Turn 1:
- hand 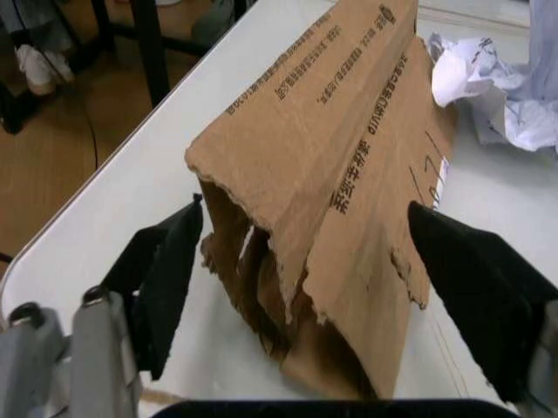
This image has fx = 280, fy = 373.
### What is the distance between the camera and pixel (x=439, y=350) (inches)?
5.5 inches

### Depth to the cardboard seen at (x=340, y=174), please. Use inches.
5.0 inches

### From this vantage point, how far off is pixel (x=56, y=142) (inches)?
53.0 inches

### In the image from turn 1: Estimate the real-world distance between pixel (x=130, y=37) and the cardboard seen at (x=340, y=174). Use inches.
83.0 inches

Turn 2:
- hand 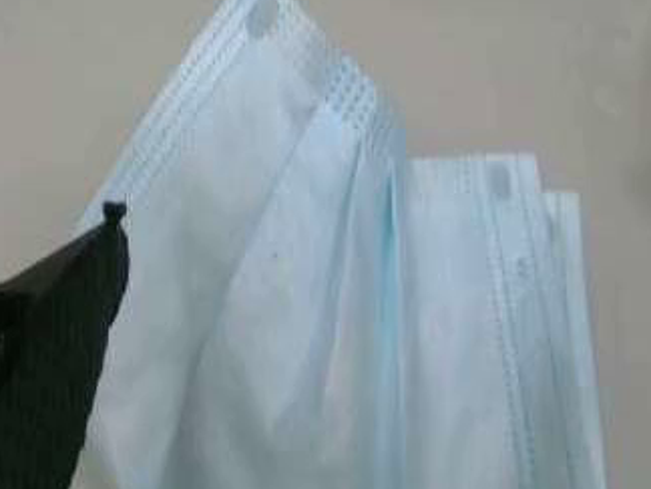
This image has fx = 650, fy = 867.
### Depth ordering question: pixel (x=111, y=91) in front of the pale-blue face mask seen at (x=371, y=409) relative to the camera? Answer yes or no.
No

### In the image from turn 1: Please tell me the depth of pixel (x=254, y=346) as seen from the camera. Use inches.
5.2 inches

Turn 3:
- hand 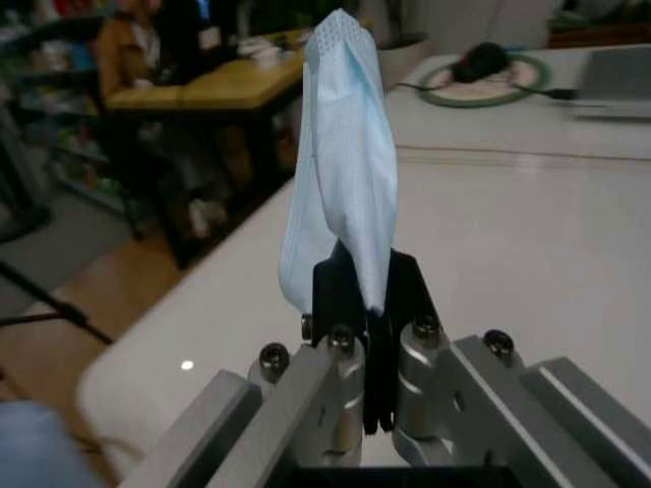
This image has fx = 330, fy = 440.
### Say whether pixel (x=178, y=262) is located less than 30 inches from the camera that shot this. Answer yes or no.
No

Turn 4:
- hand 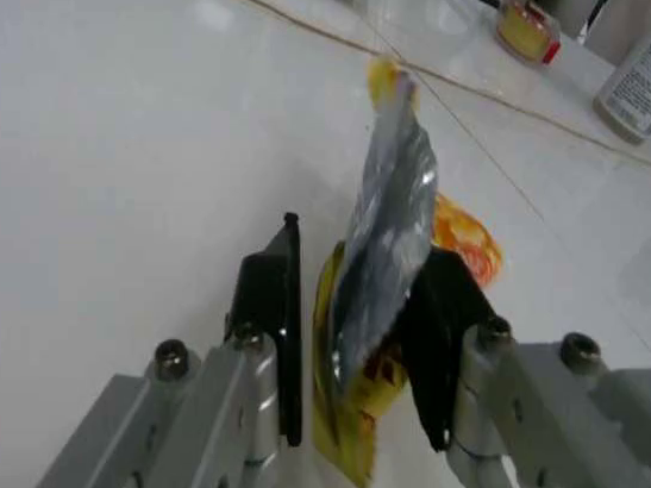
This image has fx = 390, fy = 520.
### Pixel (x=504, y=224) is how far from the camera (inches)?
8.6 inches

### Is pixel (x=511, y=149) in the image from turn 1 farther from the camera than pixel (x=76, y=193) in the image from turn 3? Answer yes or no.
No

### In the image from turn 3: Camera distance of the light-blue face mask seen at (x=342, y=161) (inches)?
4.4 inches

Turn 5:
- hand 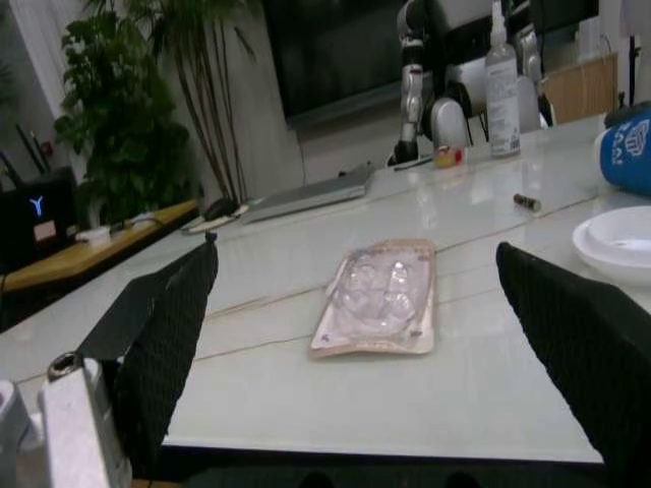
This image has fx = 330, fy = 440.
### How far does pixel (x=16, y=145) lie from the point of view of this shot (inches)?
110.3 inches

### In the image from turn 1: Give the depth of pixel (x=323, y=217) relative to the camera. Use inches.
4.6 inches

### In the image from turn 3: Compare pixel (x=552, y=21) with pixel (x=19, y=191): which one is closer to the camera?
Pixel (x=552, y=21)

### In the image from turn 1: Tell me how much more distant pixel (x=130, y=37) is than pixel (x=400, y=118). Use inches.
64.3 inches

